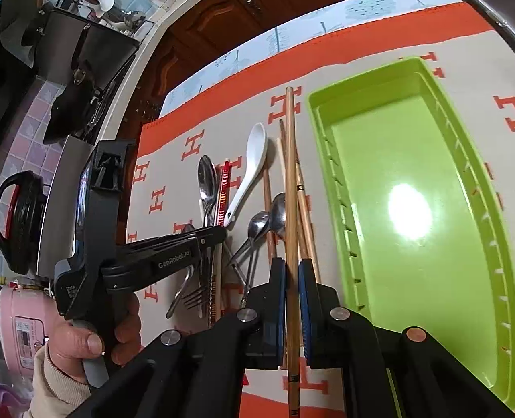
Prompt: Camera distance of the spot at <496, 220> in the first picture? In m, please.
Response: Its depth is about 0.10 meters.

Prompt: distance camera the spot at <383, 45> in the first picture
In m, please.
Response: About 0.22 meters from the camera.

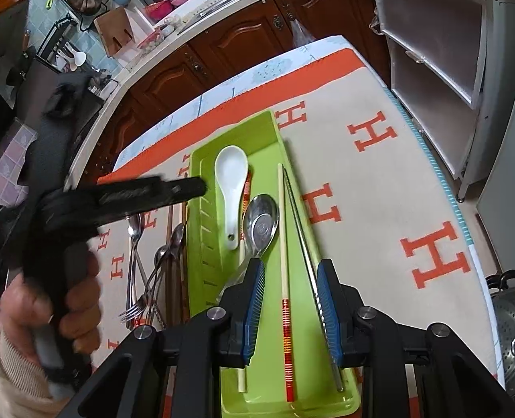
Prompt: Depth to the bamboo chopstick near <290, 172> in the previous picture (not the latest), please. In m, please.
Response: 0.14 meters, roughly.

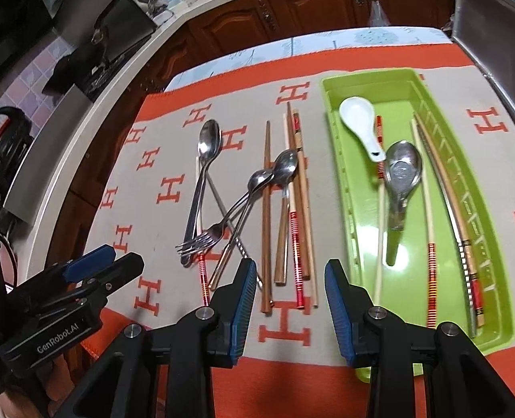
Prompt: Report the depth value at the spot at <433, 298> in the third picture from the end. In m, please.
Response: Roughly 0.14 meters from the viewpoint.

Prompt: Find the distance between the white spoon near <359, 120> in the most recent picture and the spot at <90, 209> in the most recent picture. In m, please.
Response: Just about 0.57 meters.

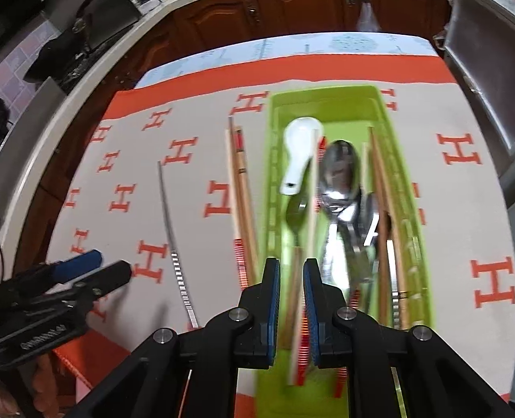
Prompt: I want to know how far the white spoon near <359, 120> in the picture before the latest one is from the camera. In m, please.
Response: The white spoon near <359, 120> in the picture before the latest one sits about 0.25 meters away.

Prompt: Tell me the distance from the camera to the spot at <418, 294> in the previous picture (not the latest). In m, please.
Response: Somewhere near 0.16 meters.

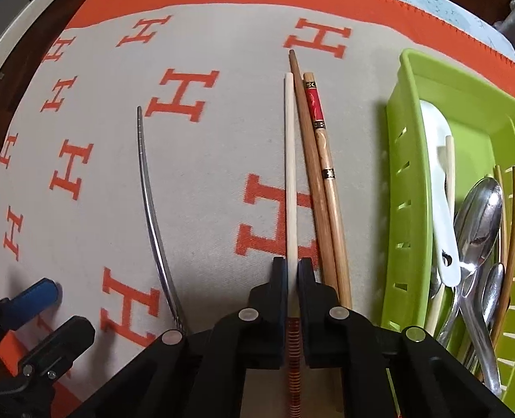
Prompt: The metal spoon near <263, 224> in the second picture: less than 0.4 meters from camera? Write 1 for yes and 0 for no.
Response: 1

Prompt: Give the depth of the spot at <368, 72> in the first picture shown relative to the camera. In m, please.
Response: It's about 0.18 meters away.

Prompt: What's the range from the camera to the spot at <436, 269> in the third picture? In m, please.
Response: Its depth is about 0.16 meters.

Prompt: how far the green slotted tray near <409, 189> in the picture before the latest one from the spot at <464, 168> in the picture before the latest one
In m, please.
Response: Around 0.11 meters.

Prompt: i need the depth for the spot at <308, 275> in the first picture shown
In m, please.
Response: Depth: 0.10 meters.

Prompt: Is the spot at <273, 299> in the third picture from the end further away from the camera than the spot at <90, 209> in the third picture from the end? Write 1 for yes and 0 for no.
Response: 0

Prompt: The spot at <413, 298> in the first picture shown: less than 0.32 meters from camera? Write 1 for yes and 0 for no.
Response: 1

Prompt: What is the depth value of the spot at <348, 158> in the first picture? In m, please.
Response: The depth is 0.22 meters.

